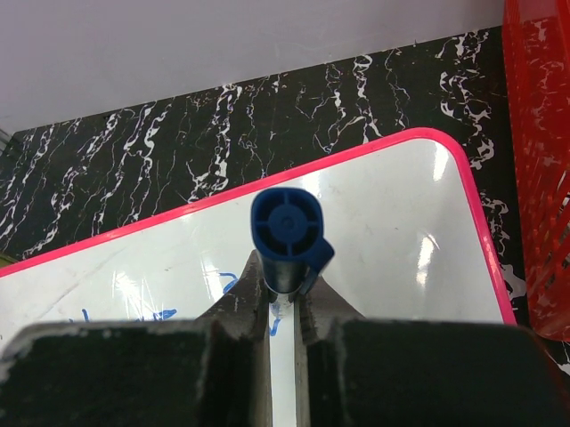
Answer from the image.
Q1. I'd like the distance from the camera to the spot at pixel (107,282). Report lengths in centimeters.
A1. Maybe 23.6 cm.

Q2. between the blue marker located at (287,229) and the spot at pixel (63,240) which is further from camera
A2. I think the spot at pixel (63,240).

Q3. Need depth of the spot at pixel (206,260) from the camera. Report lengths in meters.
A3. The spot at pixel (206,260) sits about 0.222 m away.

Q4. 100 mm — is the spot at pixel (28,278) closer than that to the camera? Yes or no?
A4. no

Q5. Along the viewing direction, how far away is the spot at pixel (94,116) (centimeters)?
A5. Looks like 66.0 cm.

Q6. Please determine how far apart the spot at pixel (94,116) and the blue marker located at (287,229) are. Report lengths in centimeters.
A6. Estimated: 73.1 cm.

